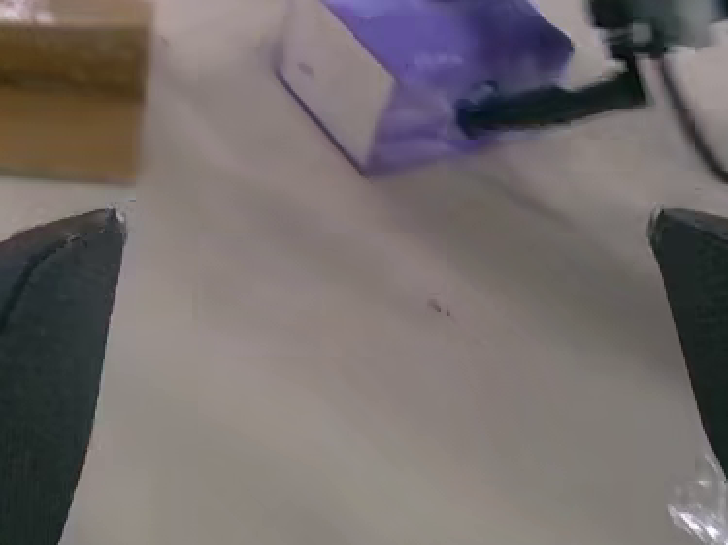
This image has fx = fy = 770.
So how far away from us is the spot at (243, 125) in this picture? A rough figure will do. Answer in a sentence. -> The spot at (243, 125) is at a depth of 34 cm.
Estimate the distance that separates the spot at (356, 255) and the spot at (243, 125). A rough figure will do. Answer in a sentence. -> As the crow flies, the spot at (356, 255) to the spot at (243, 125) is 9 cm.
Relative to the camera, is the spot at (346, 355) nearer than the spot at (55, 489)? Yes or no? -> No.
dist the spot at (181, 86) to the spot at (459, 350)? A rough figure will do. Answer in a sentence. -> The spot at (181, 86) and the spot at (459, 350) are 18 cm apart.
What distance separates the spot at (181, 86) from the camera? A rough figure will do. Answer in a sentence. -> The camera is separated from the spot at (181, 86) by 35 cm.
